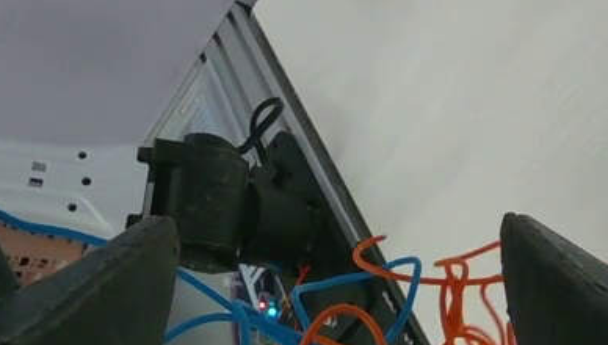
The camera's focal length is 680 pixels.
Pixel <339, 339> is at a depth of 49 centimeters.
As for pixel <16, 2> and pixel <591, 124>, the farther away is pixel <16, 2>.
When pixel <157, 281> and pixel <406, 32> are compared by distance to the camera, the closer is pixel <157, 281>.
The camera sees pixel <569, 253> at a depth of 11 centimeters.
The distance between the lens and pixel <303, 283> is 52 centimeters.
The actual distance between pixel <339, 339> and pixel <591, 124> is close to 23 centimeters.
